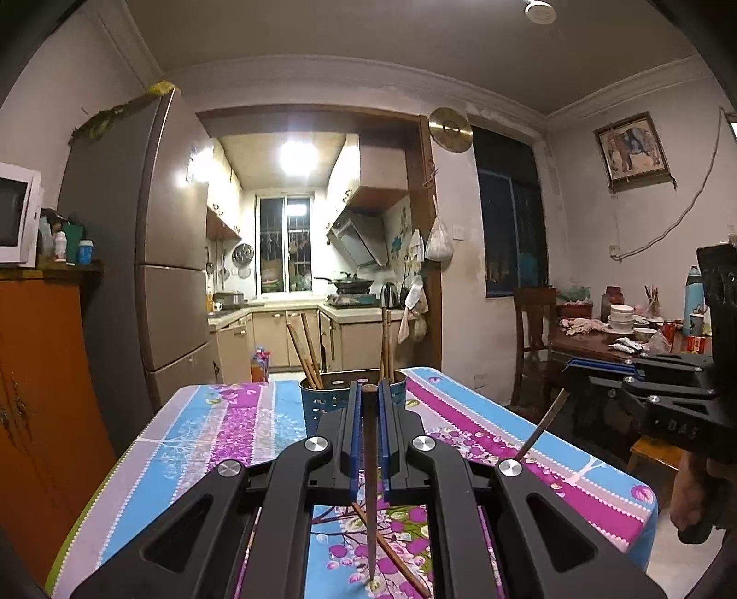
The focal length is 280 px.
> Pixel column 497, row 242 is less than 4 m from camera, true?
yes
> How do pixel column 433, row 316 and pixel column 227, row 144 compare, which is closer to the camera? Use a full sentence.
In the comparison between pixel column 433, row 316 and pixel column 227, row 144, the closer to the camera is pixel column 433, row 316.
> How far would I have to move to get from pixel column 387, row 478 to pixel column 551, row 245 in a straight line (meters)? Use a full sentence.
From pixel column 387, row 478 to pixel column 551, row 245 it is 2.59 m.
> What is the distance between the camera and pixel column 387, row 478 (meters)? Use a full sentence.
Looking through the camera, pixel column 387, row 478 is about 0.07 m away.
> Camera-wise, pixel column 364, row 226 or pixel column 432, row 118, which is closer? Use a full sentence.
Between pixel column 432, row 118 and pixel column 364, row 226, the nearer to the camera turns out to be pixel column 432, row 118.
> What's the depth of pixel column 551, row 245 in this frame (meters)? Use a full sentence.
Looking through the camera, pixel column 551, row 245 is about 2.03 m away.
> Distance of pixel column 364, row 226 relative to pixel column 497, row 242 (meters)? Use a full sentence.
Measured point to point, pixel column 497, row 242 and pixel column 364, row 226 are 1.15 m apart.
